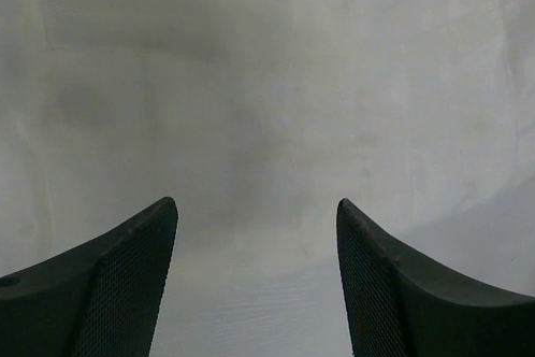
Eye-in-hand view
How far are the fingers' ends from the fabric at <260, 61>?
about 0.081 meters
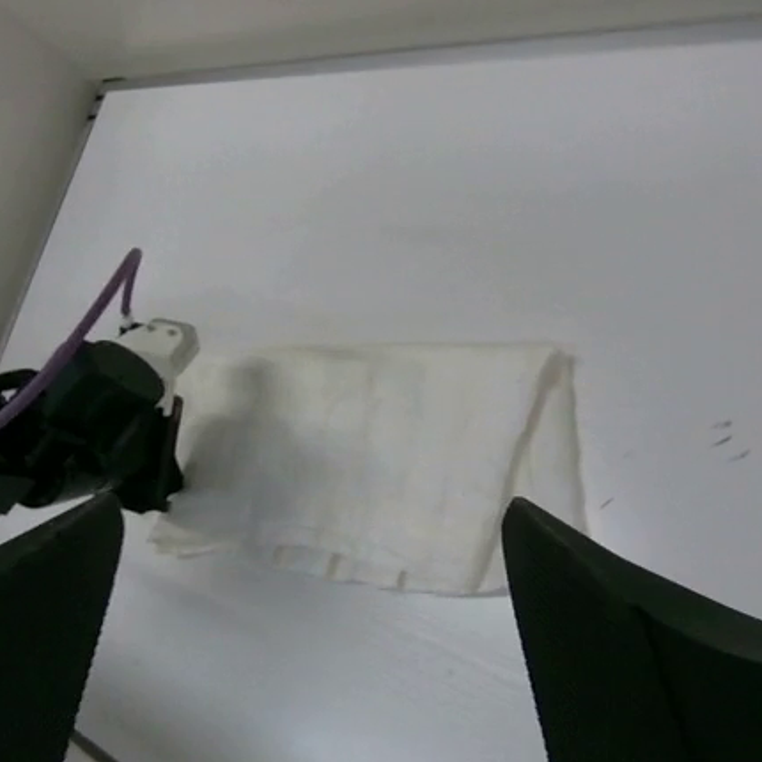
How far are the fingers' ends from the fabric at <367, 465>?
about 0.414 meters
